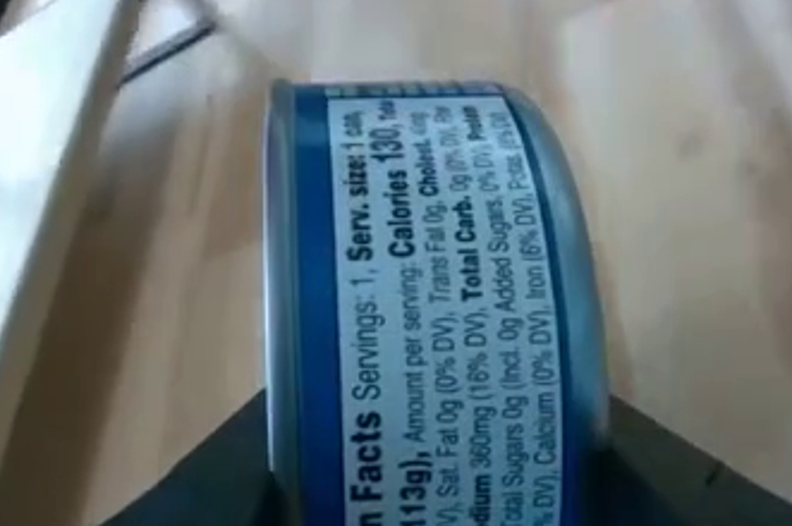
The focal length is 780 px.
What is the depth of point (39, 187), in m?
0.249
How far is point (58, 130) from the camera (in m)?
0.263
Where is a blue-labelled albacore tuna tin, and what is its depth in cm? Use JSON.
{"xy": [431, 302], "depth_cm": 7.8}
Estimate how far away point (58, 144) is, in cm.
25.6
